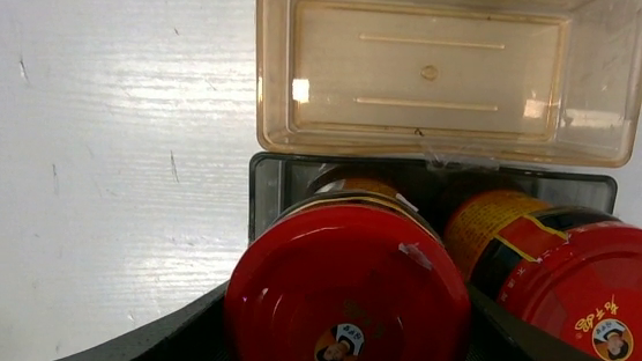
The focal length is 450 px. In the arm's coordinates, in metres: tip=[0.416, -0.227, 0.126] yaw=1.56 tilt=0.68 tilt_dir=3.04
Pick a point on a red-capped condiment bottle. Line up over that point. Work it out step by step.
Red-capped condiment bottle: at (348, 316)
Spot straight below the gripper: (349, 285)
Offset right in the picture ~ -0.002 m
Offset up in the picture ~ 0.006 m (measured parallel to the ground, though from here the point appears below the landing spot)
Picture right, in the arm's axes = (cos(yaw), sin(yaw)) = (cos(1.56), sin(1.56)) = (0.011, 1.000)
Picture up, in the arm's axes = (-sin(yaw), cos(yaw)) = (-1.000, 0.011)
Move = offset right * picture right + offset up * picture up = -0.002 * (0.011, 1.000) + 0.006 * (-1.000, 0.011) = (-0.006, -0.002) m
New position = tip + move = (0.416, -0.227) + (-0.006, -0.002) = (0.410, -0.229) m
Distance to move = sqrt((-0.006)**2 + (-0.002)**2) = 0.006 m
Lined up already (within 0.02 m)? 0.006 < 0.02, so yes
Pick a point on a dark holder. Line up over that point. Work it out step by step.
Dark holder: at (275, 179)
Spot straight below the gripper: (349, 285)
Offset right in the picture ~ -0.030 m
Offset up in the picture ~ 0.031 m
Picture right, in the arm's axes = (cos(yaw), sin(yaw)) = (cos(1.56), sin(1.56)) = (0.011, 1.000)
Picture up, in the arm's axes = (-sin(yaw), cos(yaw)) = (-1.000, 0.011)
Move = offset right * picture right + offset up * picture up = -0.030 * (0.011, 1.000) + 0.031 * (-1.000, 0.011) = (-0.031, -0.030) m
New position = tip + move = (0.416, -0.227) + (-0.031, -0.030) = (0.385, -0.257) m
Distance to move = sqrt((-0.031)**2 + (-0.030)**2) = 0.043 m
Lined up already (within 0.02 m)? 0.043 >= 0.02, so no
